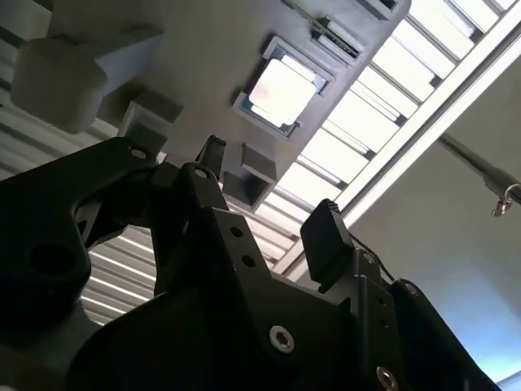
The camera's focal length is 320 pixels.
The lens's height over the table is 0.269 m.
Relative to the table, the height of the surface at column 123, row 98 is 0.000 m.
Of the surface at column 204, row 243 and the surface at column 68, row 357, the surface at column 204, row 243 is lower.
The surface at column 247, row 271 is 0.217 m above the table.
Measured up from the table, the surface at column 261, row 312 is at 0.228 m.
